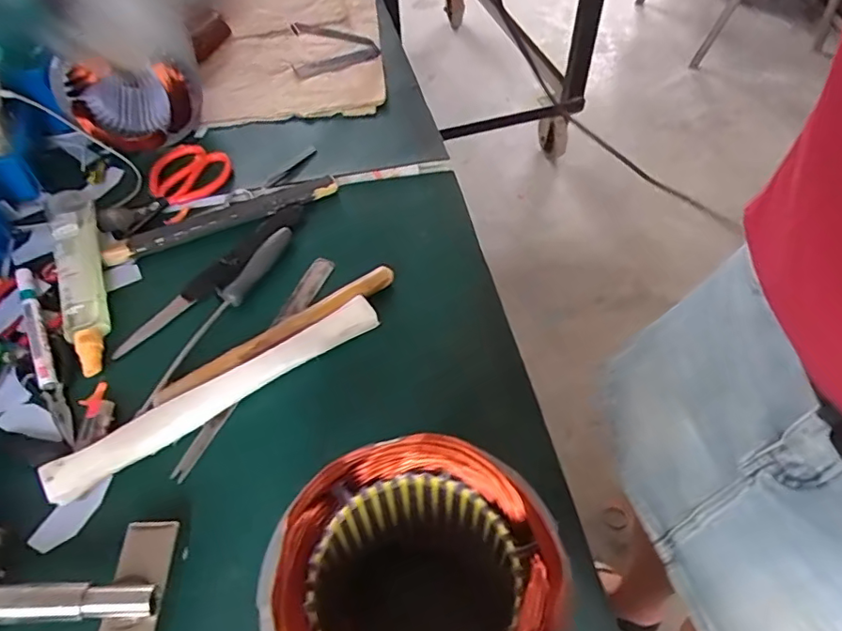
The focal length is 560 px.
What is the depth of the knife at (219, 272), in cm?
58.5
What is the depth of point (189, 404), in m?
0.482
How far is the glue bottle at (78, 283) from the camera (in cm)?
57.1
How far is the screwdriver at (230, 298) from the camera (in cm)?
55.8
